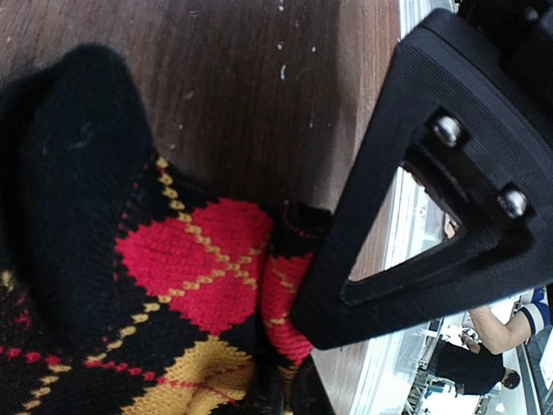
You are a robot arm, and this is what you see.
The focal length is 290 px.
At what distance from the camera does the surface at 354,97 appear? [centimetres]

roughly 13.1 centimetres

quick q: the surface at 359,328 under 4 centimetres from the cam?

no

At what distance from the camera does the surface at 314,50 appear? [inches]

roughly 3.9 inches

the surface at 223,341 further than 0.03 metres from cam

yes

